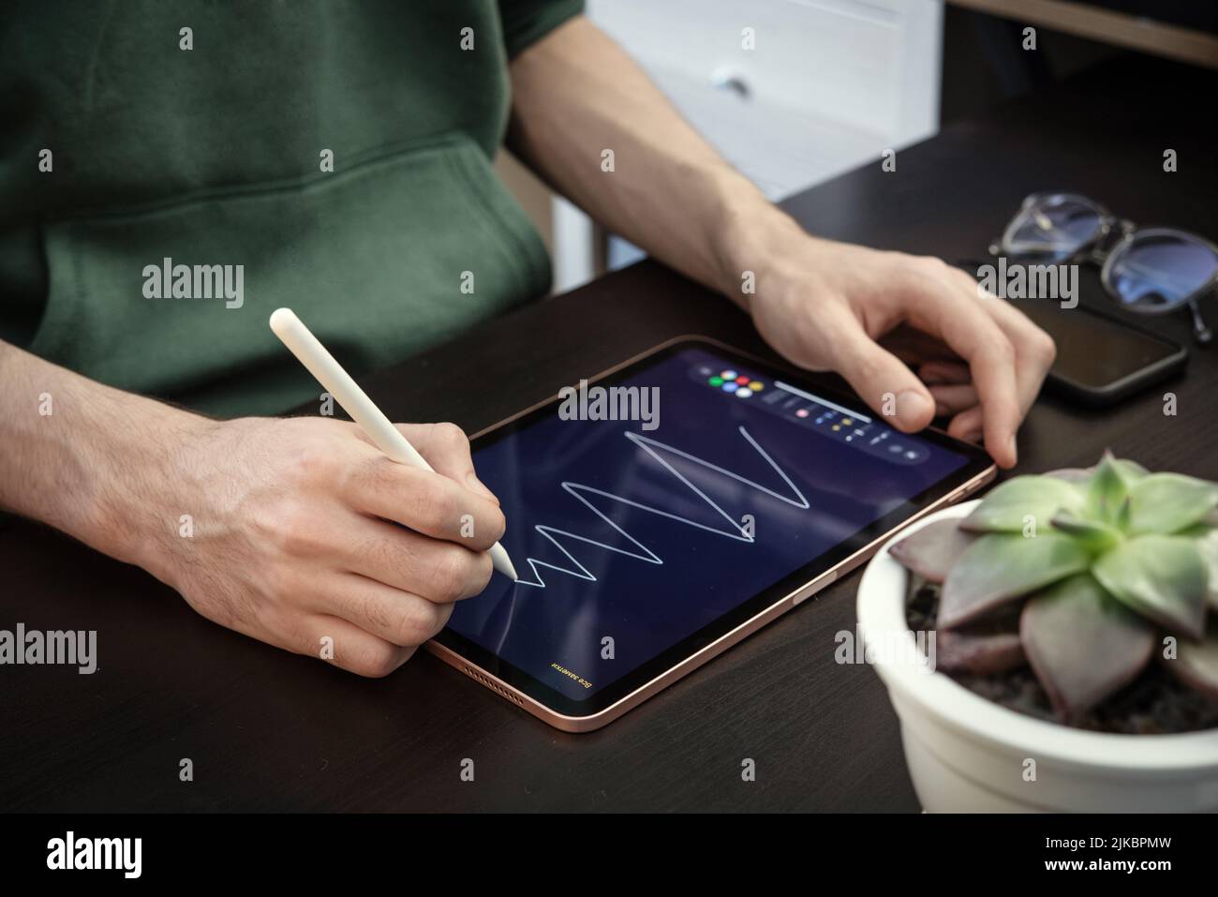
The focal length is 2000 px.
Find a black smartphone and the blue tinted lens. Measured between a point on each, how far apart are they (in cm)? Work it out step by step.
Black smartphone: pixel (1103, 353), depth ~ 99.1 cm
Blue tinted lens: pixel (1052, 230), depth ~ 110.6 cm
Offset across the image ~ 7.4 cm
Depth offset = 110.6 - 99.1 = 11.5 cm
Distance = sqrt(offset across the image**2 + depth offset**2) = sqrt(7.4**2 + 11.5**2) = 13.7 cm
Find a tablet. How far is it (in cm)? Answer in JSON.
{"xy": [676, 523], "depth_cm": 87.5}
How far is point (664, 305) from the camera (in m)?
1.074
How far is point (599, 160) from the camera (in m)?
1.200
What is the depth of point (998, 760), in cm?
66.1
